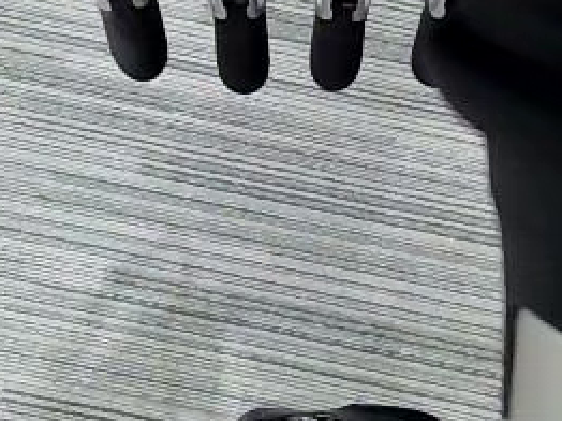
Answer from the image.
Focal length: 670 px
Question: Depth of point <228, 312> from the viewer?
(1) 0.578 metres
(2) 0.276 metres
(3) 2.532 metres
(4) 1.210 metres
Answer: 1

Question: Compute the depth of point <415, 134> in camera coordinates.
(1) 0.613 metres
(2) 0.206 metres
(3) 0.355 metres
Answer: 1

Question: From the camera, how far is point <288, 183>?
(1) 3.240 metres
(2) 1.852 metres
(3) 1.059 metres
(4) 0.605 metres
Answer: 4

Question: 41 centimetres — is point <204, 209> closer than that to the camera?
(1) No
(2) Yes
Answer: 1

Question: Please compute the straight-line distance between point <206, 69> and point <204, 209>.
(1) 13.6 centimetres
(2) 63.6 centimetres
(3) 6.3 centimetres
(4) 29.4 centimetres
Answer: 1

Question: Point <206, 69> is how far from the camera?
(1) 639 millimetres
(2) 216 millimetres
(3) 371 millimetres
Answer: 1

